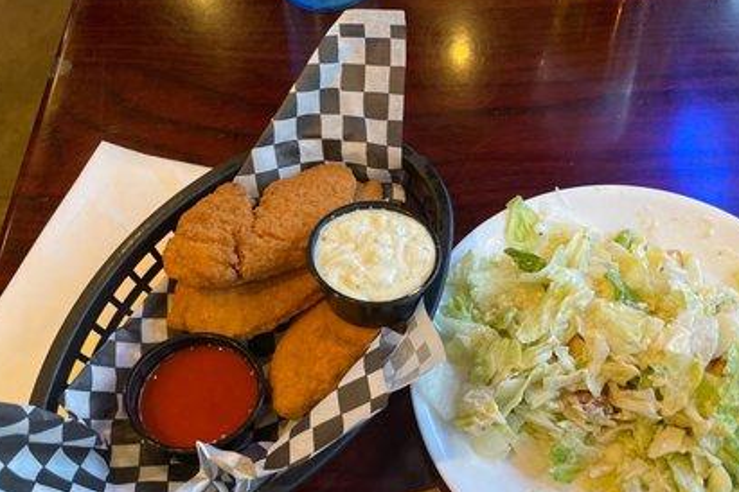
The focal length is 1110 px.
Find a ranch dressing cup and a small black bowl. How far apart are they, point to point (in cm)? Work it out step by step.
Ranch dressing cup: at (373, 261), depth ≈ 53.0 cm
Small black bowl: at (162, 356), depth ≈ 55.6 cm
Difference in the image plane ≈ 11.6 cm
Depth difference = 55.6 − 53.0 = 2.6 cm
Straight-line distance = √(difference in the image plane² + depth difference²) = √(11.6² + 2.6²) = 11.9 cm
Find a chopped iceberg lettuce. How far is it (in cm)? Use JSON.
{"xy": [635, 377], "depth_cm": 55.3}
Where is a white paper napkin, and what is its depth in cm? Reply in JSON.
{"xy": [63, 268], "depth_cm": 61.4}
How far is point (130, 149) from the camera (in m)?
0.670
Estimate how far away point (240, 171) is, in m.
0.591
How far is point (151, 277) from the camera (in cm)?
59.4
